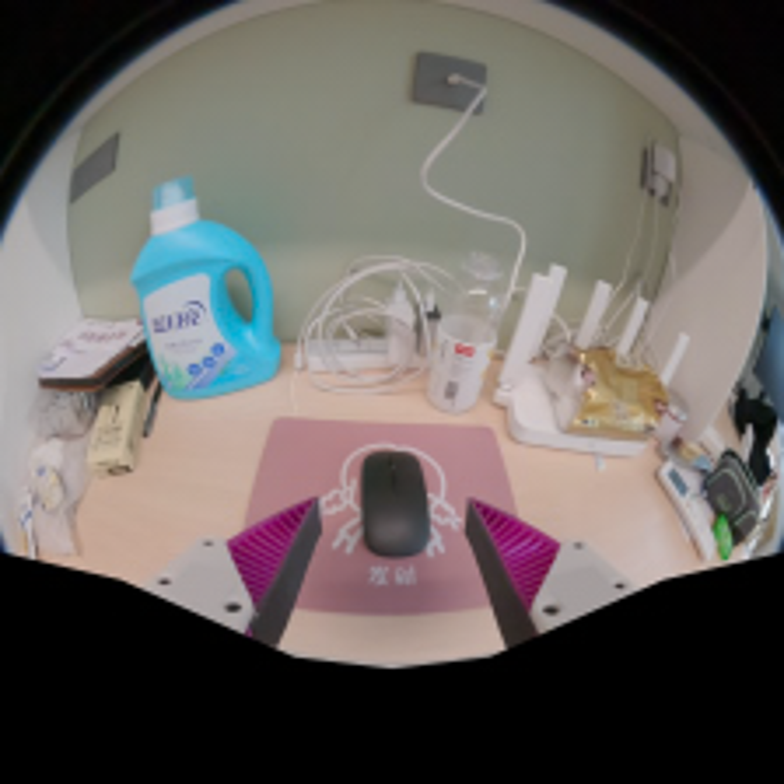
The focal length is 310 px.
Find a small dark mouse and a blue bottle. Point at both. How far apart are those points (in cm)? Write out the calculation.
Small dark mouse: at (397, 516), depth ≈ 23.6 cm
Blue bottle: at (201, 348), depth ≈ 30.6 cm
Offset across the image ≈ 27.4 cm
Depth offset = 30.6 - 23.6 = 7.0 cm
Straight-line distance = sqrt(offset across the image^2 + depth offset^2) = sqrt(27.4^2 + 7.0^2) = 28.3 cm
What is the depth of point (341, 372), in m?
0.404
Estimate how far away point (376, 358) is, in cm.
40.4
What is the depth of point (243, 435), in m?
0.317
